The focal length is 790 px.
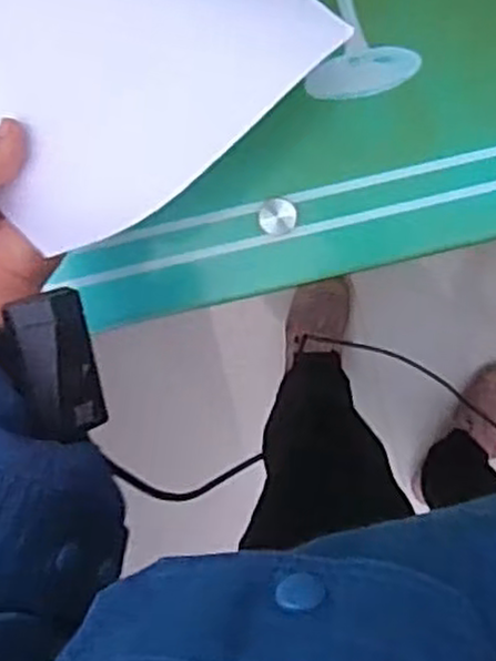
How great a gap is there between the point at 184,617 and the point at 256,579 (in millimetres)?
23

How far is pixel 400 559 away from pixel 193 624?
0.219 ft

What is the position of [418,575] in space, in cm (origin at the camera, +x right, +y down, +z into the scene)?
(5.3, 7.4, 24.6)

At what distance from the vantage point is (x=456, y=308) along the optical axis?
2.09 meters

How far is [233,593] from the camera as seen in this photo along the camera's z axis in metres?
0.24

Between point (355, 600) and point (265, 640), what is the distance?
0.095 feet

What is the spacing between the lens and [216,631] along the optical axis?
0.744 ft

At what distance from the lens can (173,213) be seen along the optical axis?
1.756 ft

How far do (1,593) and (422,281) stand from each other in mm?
1824

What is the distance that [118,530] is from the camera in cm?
44.4

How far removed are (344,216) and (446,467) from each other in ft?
2.54

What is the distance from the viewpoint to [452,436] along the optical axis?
1206mm

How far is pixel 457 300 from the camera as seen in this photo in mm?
2081

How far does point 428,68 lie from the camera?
20.89 inches

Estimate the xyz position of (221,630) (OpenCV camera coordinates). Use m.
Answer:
(-0.006, 0.080, 0.227)

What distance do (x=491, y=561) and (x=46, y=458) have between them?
212 millimetres

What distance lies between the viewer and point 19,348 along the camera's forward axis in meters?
0.39

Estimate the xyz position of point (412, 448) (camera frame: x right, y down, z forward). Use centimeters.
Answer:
(26.6, 18.6, 126.7)
